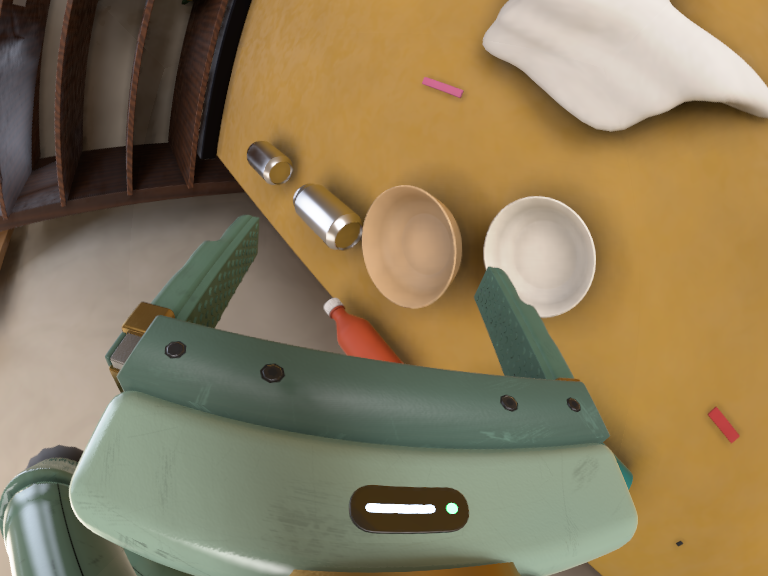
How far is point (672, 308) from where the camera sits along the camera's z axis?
0.20m

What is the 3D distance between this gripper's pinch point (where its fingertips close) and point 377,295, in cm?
31.3

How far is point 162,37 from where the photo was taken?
1.26m

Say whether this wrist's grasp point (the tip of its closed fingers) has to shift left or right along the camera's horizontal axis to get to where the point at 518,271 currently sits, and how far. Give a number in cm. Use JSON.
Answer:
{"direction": "right", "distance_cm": 13.7}

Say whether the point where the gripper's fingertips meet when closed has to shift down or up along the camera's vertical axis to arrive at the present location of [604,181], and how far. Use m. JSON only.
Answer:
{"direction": "up", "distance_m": 0.079}

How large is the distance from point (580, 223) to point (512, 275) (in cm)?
9.1

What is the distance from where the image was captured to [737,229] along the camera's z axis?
0.14 m

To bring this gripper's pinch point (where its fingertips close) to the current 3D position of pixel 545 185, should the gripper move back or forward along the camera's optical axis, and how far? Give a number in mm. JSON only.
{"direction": "forward", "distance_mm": 116}

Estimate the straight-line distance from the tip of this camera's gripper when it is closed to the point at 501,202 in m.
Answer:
0.21

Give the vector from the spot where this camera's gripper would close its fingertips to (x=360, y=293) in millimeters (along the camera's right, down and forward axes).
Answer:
(-31, 22, 339)

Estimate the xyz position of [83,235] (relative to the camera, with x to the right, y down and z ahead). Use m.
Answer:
(-1.924, -0.336, 1.428)

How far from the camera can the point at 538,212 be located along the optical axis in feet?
0.89

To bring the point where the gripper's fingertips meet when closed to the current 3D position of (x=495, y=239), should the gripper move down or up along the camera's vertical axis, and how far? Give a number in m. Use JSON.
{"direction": "up", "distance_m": 0.033}

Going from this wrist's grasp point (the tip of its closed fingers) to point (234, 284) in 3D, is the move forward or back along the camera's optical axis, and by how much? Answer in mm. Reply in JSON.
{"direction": "back", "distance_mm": 35}

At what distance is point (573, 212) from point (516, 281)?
9.4 cm

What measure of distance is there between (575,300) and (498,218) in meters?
0.10

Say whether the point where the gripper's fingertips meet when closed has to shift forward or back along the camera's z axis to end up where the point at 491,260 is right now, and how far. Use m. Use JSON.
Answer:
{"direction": "forward", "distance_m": 0.149}

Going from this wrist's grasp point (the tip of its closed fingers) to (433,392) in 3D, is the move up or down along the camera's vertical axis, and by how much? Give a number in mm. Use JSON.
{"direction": "down", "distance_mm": 35}

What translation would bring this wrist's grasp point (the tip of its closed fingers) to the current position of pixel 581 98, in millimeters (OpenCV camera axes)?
(167, -142, 49)

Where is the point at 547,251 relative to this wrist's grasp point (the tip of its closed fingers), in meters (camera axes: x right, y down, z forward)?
(0.157, -0.020, 0.123)
